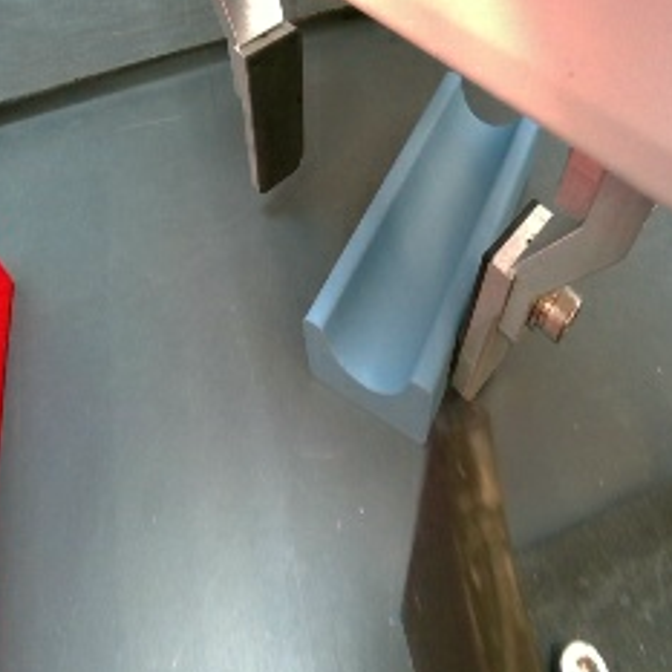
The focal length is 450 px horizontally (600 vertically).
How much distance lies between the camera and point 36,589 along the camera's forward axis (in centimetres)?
11.8

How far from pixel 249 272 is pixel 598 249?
0.112 metres

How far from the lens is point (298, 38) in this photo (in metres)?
0.141

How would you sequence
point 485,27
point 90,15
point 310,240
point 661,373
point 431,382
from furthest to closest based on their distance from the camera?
point 90,15, point 310,240, point 661,373, point 431,382, point 485,27

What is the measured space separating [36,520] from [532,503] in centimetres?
13.8

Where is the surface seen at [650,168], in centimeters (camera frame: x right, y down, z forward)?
(3.9, -1.6, 5.6)

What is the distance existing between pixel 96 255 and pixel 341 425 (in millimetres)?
110

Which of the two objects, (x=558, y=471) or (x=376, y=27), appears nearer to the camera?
(x=558, y=471)

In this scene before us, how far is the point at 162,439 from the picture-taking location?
5.34 inches

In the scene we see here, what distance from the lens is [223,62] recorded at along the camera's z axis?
22.8 cm

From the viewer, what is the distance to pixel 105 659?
4.31 inches

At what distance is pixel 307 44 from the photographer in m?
0.229

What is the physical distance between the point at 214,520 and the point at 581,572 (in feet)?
0.304

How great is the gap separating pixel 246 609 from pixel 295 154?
11.3cm

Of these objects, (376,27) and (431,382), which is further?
(376,27)

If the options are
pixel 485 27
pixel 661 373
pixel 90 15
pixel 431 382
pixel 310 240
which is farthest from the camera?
pixel 90 15

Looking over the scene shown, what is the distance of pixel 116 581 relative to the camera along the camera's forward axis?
0.118 metres

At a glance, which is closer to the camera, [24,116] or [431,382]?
[431,382]

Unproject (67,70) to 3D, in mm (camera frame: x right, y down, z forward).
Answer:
(-128, -95, 214)

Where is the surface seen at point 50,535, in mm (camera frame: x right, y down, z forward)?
(-80, 42, 124)

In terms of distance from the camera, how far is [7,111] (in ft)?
0.711

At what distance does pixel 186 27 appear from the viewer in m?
0.219

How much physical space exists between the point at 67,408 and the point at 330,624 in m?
0.098
